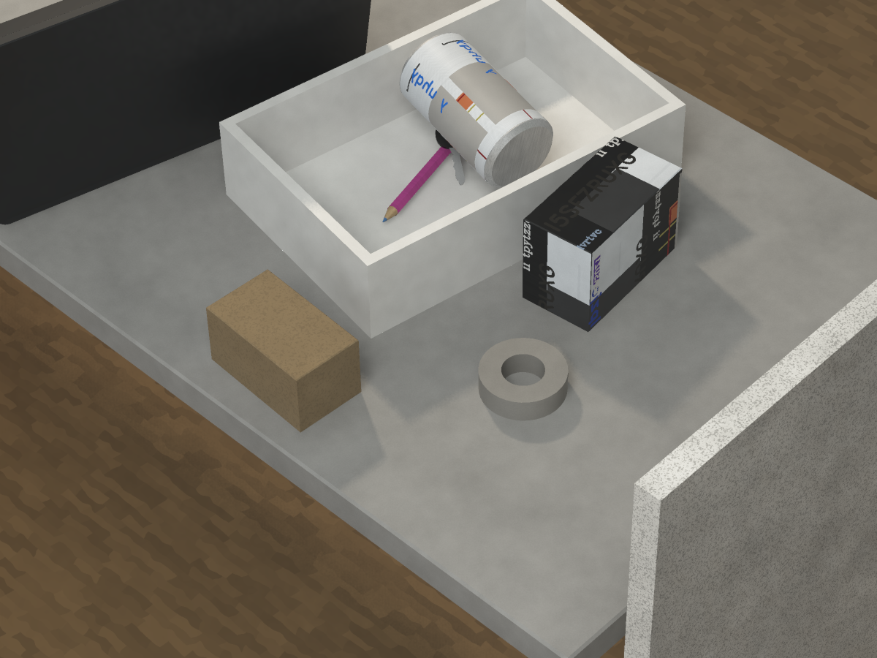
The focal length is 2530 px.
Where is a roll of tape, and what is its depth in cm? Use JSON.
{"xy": [519, 396], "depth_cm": 181.4}
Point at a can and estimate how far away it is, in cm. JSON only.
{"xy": [476, 109], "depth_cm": 193.7}
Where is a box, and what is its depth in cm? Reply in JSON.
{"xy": [601, 233], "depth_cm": 184.1}
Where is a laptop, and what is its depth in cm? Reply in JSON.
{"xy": [147, 82], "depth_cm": 193.4}
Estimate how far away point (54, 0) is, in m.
2.18
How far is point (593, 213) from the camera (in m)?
1.86
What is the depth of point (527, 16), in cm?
207.8
